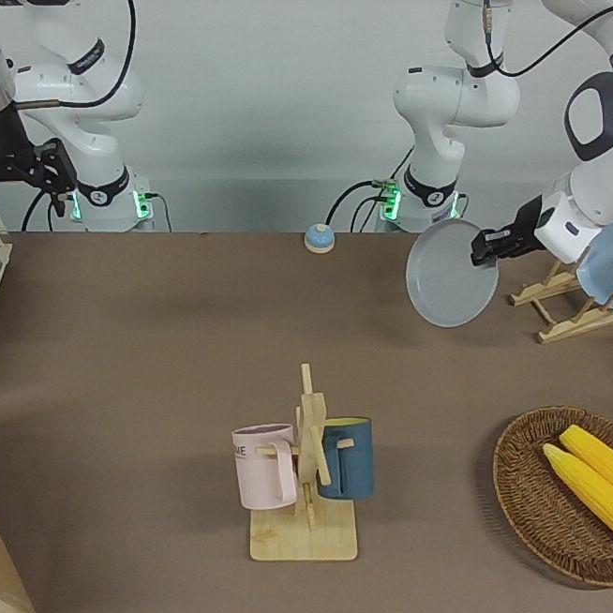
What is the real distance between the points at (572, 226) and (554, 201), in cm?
4.0
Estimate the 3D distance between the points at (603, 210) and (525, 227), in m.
0.111
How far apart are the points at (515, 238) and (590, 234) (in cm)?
10.7
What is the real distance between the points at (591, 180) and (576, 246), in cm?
8.5
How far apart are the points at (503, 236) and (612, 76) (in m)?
0.241
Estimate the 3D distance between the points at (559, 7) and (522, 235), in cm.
31.6
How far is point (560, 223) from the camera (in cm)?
75.4
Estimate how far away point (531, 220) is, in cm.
81.5
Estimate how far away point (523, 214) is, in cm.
83.0
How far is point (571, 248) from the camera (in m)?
0.756
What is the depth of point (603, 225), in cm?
75.9
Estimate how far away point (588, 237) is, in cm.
76.6
